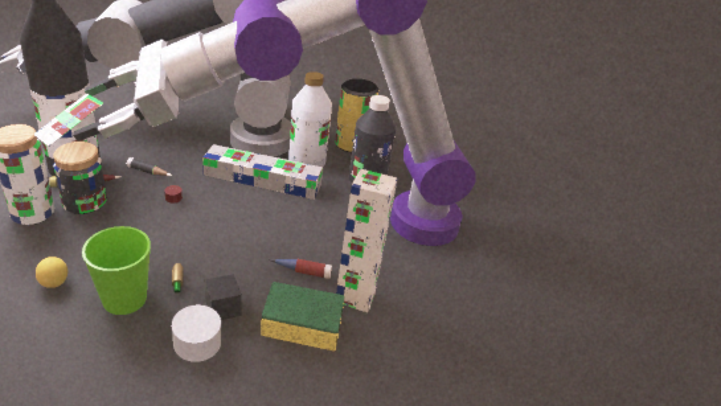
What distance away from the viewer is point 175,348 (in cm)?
65.5

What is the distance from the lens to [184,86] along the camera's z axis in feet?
2.149

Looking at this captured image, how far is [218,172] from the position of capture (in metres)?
0.939

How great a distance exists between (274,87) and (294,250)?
286 millimetres

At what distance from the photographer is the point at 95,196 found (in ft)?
2.688

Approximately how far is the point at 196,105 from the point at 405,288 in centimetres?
61.3

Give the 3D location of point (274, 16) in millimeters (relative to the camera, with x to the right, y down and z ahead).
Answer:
(-96, -208, 624)

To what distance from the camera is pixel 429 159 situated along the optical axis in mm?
807

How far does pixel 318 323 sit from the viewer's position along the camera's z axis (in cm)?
68.0

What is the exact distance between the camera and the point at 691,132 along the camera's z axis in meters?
1.283

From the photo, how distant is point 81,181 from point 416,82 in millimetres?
493

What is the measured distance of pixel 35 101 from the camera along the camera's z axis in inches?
31.91

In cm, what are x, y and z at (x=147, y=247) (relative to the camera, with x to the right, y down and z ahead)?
(-25.7, 5.5, 66.6)

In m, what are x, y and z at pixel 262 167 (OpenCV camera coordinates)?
(-0.161, -0.058, 0.925)

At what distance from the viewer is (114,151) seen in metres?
0.973

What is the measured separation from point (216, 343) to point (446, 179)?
1.242 ft

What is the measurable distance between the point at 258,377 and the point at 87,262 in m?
0.238
